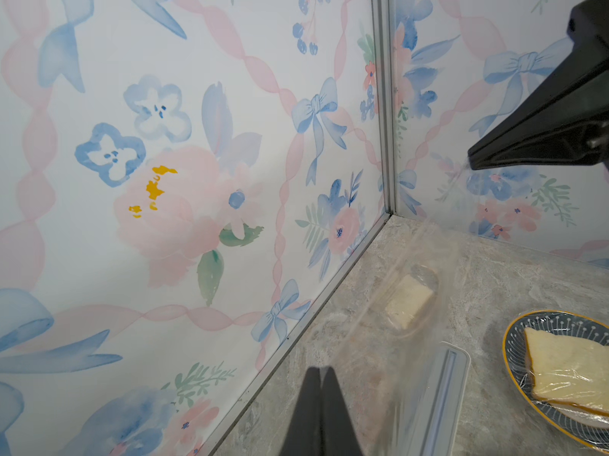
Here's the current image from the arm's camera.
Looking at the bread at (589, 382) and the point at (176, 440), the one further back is the point at (176, 440).
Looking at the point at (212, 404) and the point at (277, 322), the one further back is the point at (277, 322).
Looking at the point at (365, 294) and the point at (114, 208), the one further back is the point at (365, 294).
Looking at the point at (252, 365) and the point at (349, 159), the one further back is the point at (349, 159).
